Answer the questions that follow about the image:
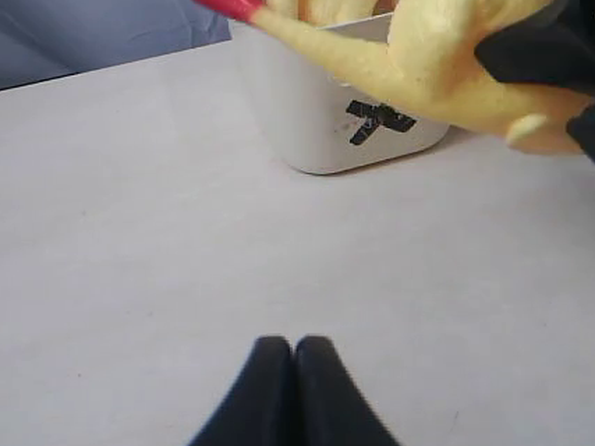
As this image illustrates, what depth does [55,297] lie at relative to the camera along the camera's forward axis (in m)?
0.49

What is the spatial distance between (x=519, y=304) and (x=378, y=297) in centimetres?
9.1

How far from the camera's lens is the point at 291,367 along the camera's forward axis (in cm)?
10.3

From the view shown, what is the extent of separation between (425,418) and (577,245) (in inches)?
6.89

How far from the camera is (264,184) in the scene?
0.56 metres

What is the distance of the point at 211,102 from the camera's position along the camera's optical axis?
25.38 inches

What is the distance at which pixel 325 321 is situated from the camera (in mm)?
459

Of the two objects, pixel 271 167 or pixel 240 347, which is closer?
pixel 240 347

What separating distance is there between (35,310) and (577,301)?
36.9 centimetres

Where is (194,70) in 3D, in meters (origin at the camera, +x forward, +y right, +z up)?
(0.686, -0.104, 0.154)

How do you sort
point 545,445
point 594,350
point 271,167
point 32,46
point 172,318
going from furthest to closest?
point 32,46 > point 271,167 > point 172,318 > point 594,350 > point 545,445

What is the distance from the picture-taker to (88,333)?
0.47 meters

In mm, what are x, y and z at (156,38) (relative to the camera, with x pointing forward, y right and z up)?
(884, -183, 240)

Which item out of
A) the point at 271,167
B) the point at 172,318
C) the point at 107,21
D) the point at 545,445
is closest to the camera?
the point at 545,445

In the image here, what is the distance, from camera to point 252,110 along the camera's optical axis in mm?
629

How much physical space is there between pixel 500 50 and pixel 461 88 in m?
0.02

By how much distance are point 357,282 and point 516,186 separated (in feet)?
0.50

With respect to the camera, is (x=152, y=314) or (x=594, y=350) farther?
(x=152, y=314)

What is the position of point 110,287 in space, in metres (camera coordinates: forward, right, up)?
(0.496, -0.135, -0.047)

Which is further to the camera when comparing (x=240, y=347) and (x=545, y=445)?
(x=240, y=347)

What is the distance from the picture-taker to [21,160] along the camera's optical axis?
60.9cm

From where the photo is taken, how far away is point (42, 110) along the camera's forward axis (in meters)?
0.66

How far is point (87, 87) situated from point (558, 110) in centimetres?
53.7
